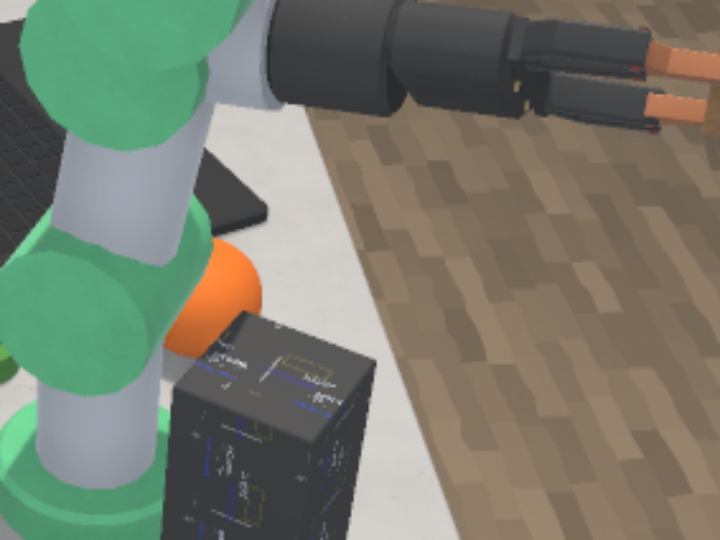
what is distance of the box located at column 255, row 528 to the camera
I need it in centimeters. Round it. Digits only. 79
what is distance of the surface at column 174, row 531 to the camera
I need it in centimeters. Round it. Digits only. 81
what is distance of the surface at column 403, row 459 to the camera
I need it in centimeters. Round it. Digits only. 107
what is distance of the surface at column 202, row 47 to the camera
I need it in centimeters. Round it. Digits only. 77
